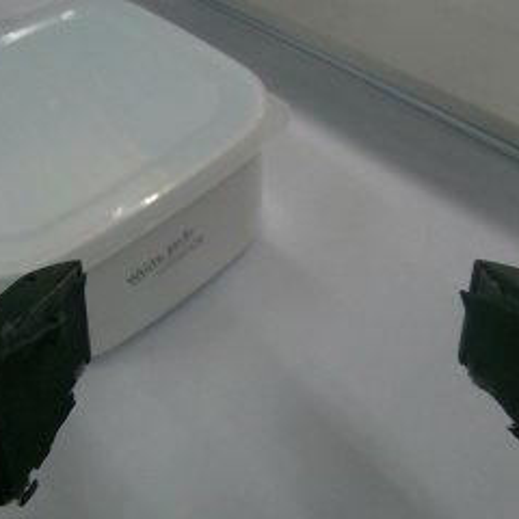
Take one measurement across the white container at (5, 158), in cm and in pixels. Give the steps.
True size ≈ 12.5 cm
Opposite edges: (3, 30), (181, 298)
Size in pixels = √((181 − 3)² + (298 − 30)²) = 322 px
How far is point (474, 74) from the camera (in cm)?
22.5
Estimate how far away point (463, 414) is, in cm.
15.1
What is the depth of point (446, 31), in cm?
24.9
